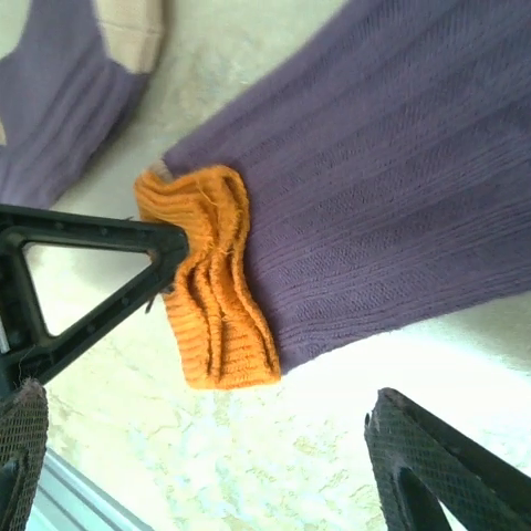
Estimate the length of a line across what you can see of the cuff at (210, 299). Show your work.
Actual span ≈ 7.8 cm
Endpoints: (187, 173), (227, 390)
Apparent span = √((227 - 187)² + (390 - 173)²) = 221 px
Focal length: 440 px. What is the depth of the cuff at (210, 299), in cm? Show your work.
Distance from the camera = focal length · actual span / apparent span = 440 · 7.8 / 221 = 15.5 cm
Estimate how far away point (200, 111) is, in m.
0.162
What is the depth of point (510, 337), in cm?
10.7
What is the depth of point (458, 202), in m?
0.109
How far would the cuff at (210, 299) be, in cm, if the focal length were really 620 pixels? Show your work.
Distance from the camera = focal length · actual span / apparent span = 620 · 7.8 / 221 = 21.9 cm
